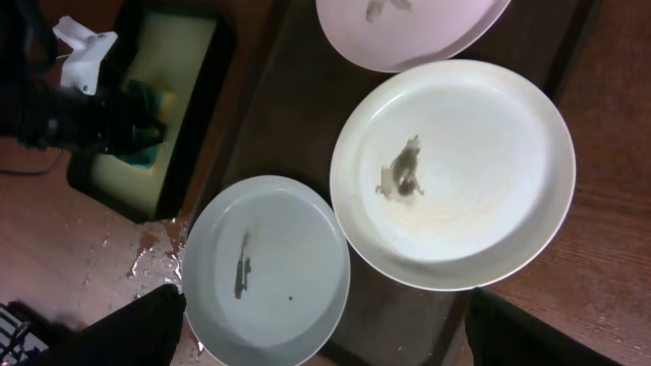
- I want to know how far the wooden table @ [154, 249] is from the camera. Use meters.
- around 0.422 m
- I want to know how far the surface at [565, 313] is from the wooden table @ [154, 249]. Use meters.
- around 0.436 m
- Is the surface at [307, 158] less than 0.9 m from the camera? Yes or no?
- yes
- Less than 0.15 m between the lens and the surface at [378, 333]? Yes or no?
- no
